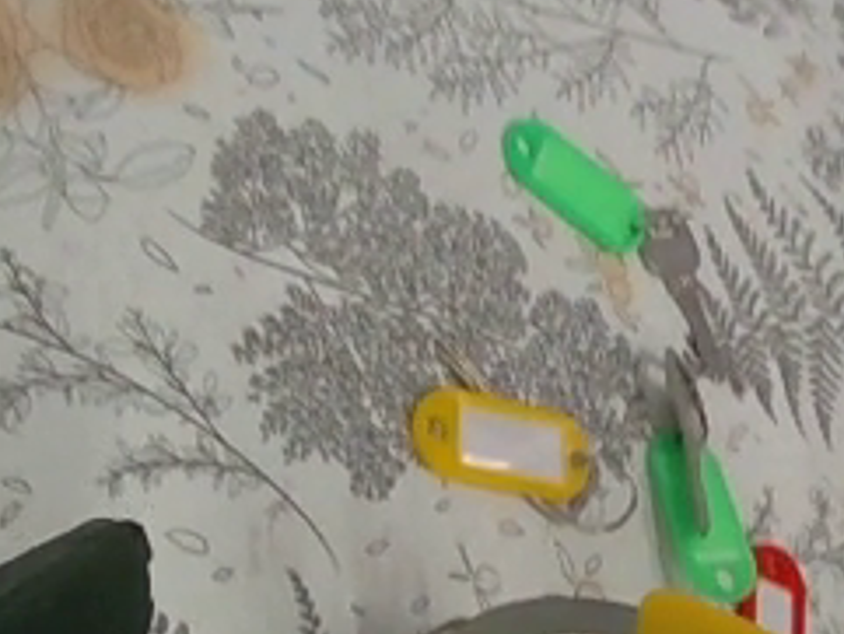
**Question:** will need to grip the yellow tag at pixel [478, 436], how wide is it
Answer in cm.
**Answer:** 2.1 cm

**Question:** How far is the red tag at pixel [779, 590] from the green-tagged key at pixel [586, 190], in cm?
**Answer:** 11.9 cm

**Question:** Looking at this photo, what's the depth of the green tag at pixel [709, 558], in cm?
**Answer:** 34.3 cm

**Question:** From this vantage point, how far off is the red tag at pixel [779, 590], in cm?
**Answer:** 36.8 cm

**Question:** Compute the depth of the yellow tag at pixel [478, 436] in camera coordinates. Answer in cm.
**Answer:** 31.0 cm

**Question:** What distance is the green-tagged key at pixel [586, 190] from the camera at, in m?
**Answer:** 0.366 m

